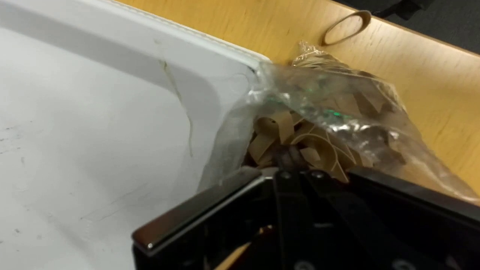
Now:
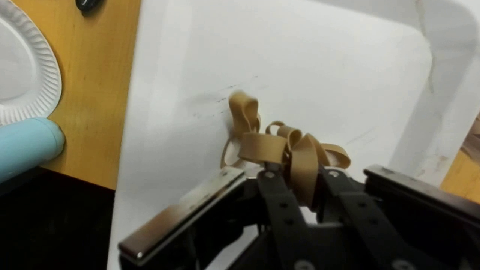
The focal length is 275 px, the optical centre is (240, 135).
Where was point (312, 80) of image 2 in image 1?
[83, 131]
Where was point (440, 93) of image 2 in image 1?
[199, 157]
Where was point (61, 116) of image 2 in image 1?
out of view
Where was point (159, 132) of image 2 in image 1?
out of view
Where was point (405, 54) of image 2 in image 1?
[164, 115]
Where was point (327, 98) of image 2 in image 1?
[99, 150]
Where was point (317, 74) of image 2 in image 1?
[87, 125]
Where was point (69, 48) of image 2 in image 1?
out of view
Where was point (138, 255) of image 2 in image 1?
on the gripper
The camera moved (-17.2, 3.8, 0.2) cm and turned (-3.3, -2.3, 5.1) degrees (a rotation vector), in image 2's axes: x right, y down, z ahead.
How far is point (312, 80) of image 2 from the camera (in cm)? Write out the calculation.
Same point in image 1: (83, 131)
Lens distortion: small
Corrected for the turn = (83, 131) rotated by (3.3, 2.3, -5.1) degrees = (97, 129)
Parallax in x = 97 - 312 = -215 px
Pixels from centre = 97 - 240 = -143 px
Depth = (focal length * move right - pixels from centre * move ahead) / parallax = (275 * (-17.2) - (-143) * 0.2) / (-215) = (-4730 - (-28.6)) / (-215) = -4701.4 / (-215) = 21.9 cm
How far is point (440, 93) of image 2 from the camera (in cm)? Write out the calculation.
Same point in image 1: (199, 157)
Lens distortion: small
Corrected for the turn = (199, 157) rotated by (3.3, 2.3, -5.1) degrees = (212, 144)
Parallax in x = 212 - 440 = -228 px
Pixels from centre = 212 - 240 = -28 px
Depth = (focal length * move right - pixels from centre * move ahead) / parallax = (275 * (-17.2) - (-28) * 0.2) / (-228) = (-4730 - (-5.6)) / (-228) = -4724.4 / (-228) = 20.7 cm
